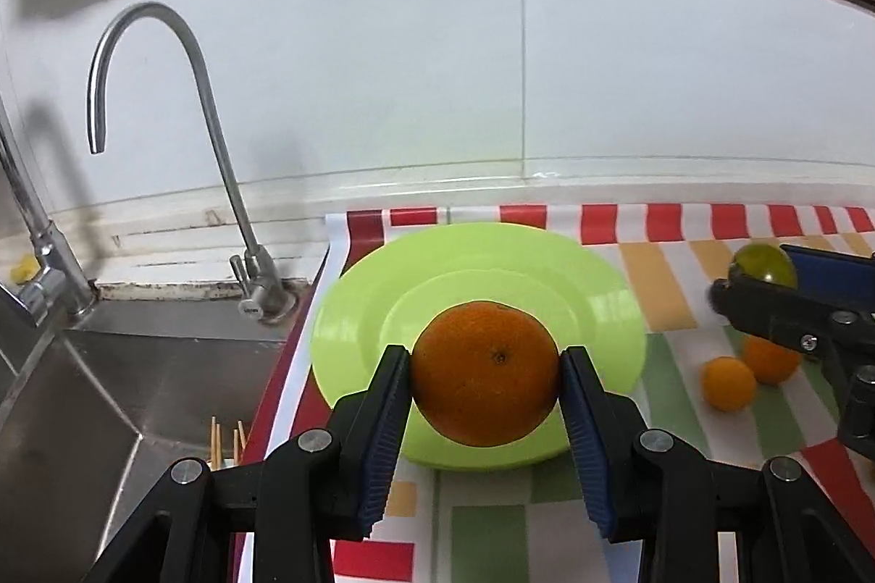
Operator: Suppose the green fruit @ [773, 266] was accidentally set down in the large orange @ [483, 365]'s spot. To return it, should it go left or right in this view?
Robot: Right
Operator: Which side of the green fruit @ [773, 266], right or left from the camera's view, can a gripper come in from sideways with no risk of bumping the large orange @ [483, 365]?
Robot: Right
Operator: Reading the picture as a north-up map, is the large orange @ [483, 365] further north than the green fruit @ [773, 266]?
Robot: No
